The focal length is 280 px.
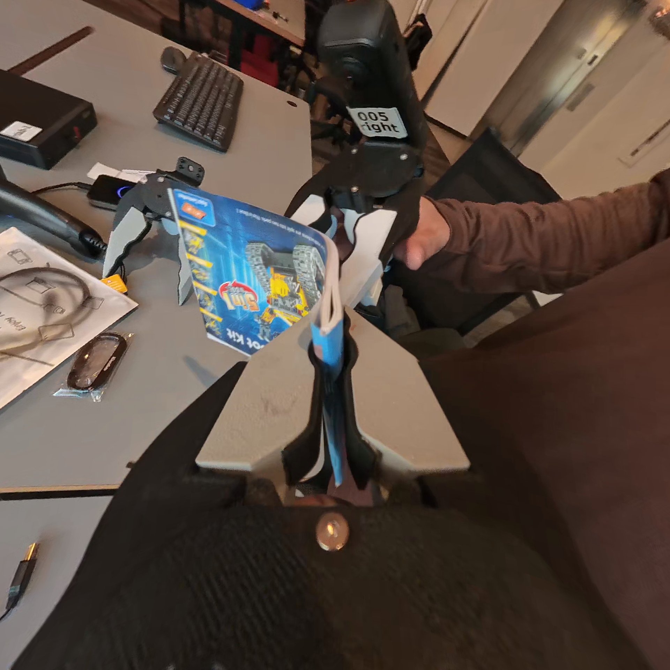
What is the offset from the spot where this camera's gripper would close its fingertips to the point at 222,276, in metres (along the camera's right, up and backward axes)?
(-0.076, 0.024, -0.038)

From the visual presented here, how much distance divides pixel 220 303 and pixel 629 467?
27.3 centimetres

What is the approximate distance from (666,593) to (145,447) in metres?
0.393

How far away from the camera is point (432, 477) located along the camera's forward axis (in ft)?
0.204

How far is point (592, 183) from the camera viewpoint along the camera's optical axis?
4666 mm

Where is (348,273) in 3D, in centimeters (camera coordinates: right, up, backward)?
(0.9, 4.2, -19.1)

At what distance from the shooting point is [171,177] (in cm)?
36.7

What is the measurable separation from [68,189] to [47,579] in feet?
1.670

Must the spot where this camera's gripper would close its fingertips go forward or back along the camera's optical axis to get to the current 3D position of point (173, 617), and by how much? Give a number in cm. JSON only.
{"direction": "back", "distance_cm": 11.2}

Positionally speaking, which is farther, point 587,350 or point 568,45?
point 568,45

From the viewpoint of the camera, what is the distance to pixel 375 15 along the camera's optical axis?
0.464ft

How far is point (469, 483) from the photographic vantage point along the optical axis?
0.061 metres

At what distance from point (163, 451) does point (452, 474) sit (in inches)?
2.65

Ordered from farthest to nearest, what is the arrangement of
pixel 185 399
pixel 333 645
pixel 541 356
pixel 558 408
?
1. pixel 185 399
2. pixel 541 356
3. pixel 558 408
4. pixel 333 645

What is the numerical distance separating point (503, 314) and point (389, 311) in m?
1.885

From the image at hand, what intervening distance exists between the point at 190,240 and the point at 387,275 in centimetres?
80.7

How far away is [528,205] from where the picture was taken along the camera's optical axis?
0.992 feet

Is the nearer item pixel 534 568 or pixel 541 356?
pixel 534 568

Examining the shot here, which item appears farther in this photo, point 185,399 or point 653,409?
point 185,399

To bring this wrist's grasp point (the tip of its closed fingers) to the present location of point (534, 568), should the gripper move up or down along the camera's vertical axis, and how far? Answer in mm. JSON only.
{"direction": "down", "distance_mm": 54}

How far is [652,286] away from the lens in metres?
0.206

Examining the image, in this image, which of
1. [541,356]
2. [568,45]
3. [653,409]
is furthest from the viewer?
[568,45]

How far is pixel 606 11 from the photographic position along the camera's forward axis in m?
3.844

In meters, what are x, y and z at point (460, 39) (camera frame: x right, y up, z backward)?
(1.787, 4.208, -4.004)

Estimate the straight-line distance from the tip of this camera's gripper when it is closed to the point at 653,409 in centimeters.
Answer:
19.6

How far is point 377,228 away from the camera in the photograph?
0.197 meters

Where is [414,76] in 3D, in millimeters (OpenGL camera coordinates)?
(1304, 4225, -4596)
